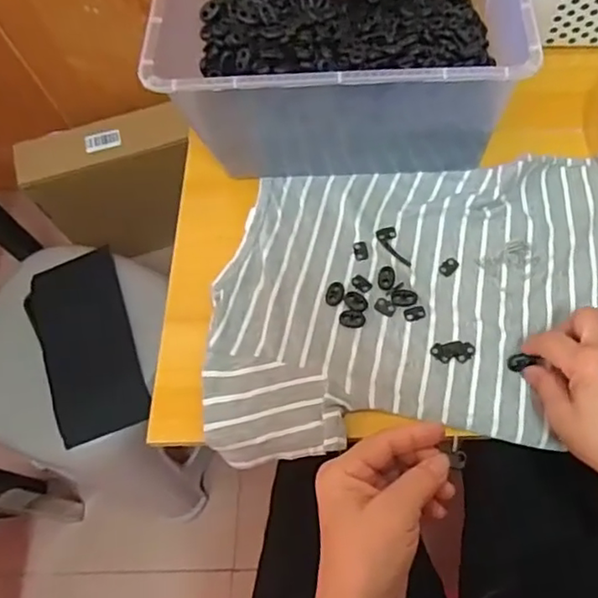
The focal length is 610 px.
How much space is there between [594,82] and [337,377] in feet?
1.304

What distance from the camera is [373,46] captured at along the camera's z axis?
1.767 feet

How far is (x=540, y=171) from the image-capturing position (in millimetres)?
549

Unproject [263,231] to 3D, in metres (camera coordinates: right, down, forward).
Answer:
(-0.030, -0.062, 0.569)

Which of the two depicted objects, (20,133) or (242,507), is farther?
(20,133)

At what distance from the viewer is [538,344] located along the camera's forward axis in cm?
44.6

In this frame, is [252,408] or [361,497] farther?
[252,408]

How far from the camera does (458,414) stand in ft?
1.546

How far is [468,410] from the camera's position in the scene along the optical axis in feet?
1.549

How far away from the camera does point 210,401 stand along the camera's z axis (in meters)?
0.509

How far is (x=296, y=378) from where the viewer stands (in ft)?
1.662

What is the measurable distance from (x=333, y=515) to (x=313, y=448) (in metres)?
0.132

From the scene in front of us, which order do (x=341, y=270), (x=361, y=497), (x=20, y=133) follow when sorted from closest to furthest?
(x=361, y=497), (x=341, y=270), (x=20, y=133)

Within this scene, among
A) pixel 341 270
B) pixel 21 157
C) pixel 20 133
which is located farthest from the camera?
pixel 20 133

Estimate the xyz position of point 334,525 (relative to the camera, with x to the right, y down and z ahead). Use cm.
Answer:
(2.2, 13.2, 35.2)

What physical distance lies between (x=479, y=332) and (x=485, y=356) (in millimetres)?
22

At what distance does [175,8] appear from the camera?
1.765 ft

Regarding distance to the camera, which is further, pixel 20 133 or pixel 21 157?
pixel 20 133

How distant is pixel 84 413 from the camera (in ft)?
2.459

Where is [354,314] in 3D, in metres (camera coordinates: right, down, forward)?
(0.050, 0.013, 0.521)

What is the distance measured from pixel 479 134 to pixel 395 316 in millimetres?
191

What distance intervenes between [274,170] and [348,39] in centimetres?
13.7

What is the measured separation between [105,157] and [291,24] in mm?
496
